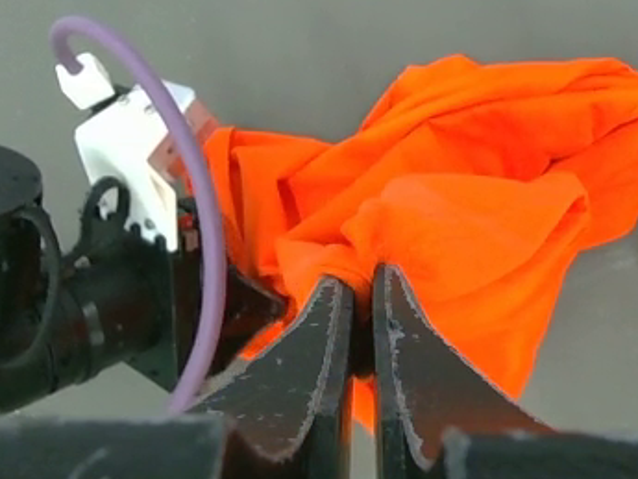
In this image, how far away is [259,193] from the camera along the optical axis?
0.450 metres

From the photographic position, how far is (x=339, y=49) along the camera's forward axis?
0.494 meters

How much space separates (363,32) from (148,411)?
0.950 feet

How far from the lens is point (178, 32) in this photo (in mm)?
526

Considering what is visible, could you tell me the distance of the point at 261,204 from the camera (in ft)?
1.471

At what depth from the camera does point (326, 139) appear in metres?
0.487

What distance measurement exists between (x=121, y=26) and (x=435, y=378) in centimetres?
50.7

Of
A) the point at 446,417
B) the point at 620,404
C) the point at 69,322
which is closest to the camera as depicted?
the point at 446,417

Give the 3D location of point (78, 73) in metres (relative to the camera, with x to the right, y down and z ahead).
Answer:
(-0.112, -0.078, 0.345)

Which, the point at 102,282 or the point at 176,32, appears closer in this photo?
the point at 102,282

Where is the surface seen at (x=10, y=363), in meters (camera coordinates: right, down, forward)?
(-0.122, 0.049, 0.304)

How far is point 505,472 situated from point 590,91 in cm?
39.3

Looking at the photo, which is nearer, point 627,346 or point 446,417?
point 446,417

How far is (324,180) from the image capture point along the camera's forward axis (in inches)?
17.28

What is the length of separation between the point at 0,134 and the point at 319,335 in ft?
1.674

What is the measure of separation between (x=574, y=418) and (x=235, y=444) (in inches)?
17.02

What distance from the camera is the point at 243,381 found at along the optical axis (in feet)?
0.296

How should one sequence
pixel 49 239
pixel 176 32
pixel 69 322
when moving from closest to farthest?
1. pixel 49 239
2. pixel 69 322
3. pixel 176 32

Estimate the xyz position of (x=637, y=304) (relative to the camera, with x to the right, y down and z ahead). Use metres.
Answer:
(0.192, 0.039, 0.426)

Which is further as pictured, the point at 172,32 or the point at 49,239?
the point at 172,32

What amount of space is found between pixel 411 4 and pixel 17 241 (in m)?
0.314

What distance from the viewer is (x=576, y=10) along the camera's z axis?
0.457m

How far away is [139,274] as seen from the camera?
13.99 inches
